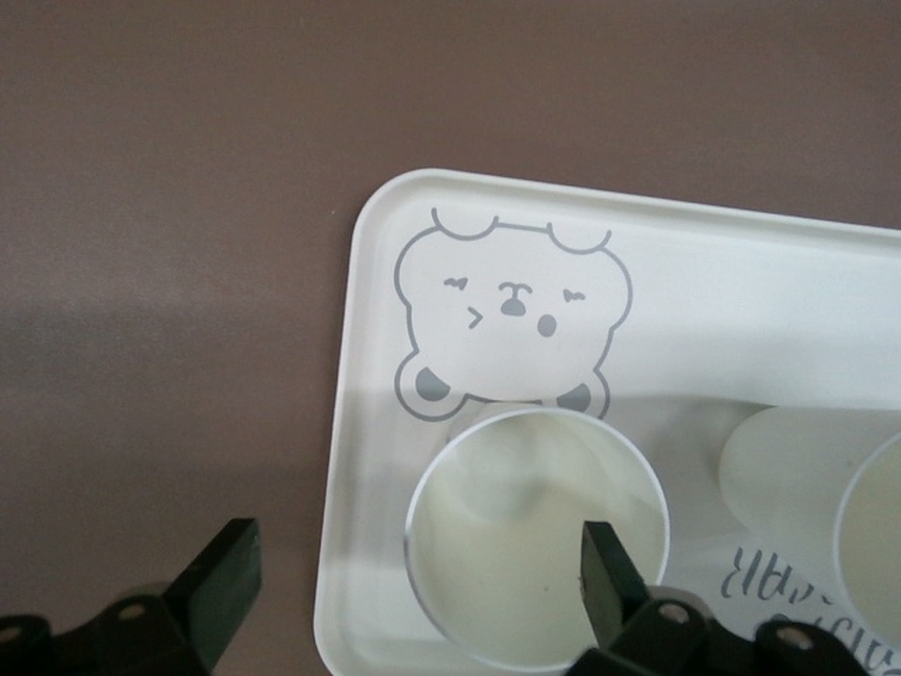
Q1. Up or down, going by the wrist camera, to point the end effector at the tray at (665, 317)?
A1. up

Q2. what's the forward distance to the cup at (501, 503) from the fingertips along the tool axis
Give it in inches.
A2. 2.7

Q3. In which direction and by how much should the end effector translate sideways to align with the cup at (501, 503)? Give it in inches.
A3. right: 1.2

Q4. How far does the tray sit to either side of the jaws? Give it in inches.
A4. right: 4.1

Q5. Along the line the hand is pointing, how far ahead of the fingertips does the tray lie? Give it in inches.
A5. 3.2

